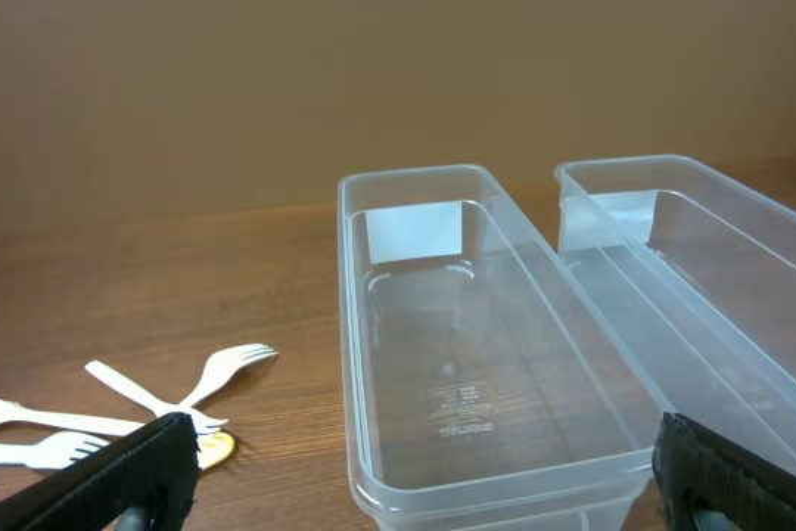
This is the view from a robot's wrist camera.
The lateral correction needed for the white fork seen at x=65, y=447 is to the left.
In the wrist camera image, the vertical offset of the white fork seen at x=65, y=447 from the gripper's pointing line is 15.4 centimetres down.
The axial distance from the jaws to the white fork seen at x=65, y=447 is 13.9 centimetres.
